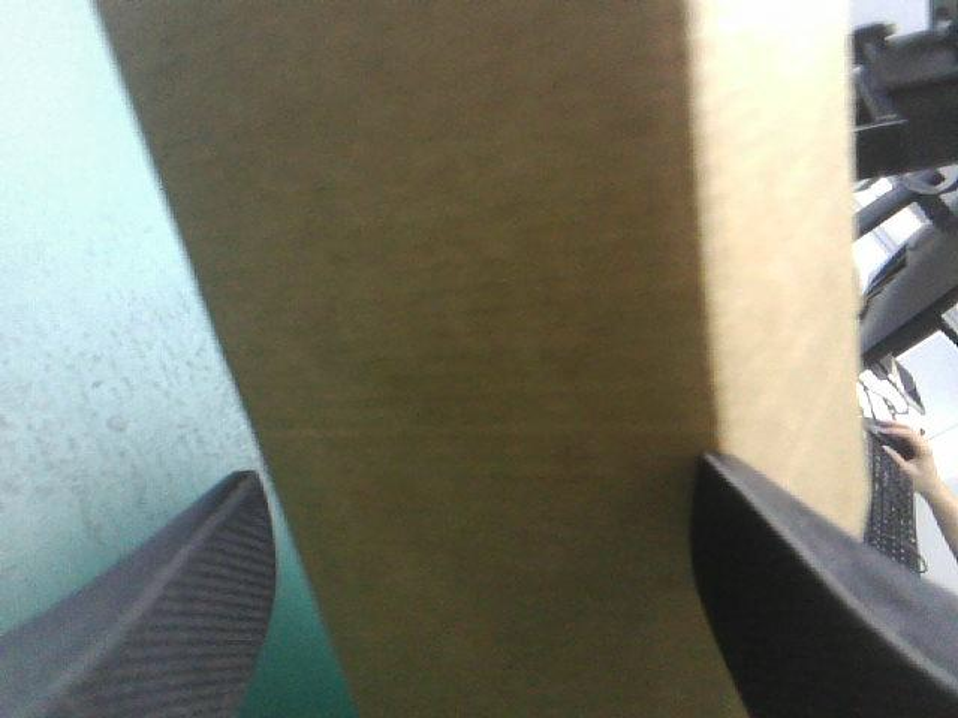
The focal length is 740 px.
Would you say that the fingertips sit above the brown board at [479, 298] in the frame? No
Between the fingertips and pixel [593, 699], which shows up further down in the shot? Pixel [593, 699]
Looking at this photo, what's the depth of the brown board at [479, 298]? Approximately 11.9 cm
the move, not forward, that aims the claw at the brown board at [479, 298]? Left 0.0 cm and up 3.3 cm
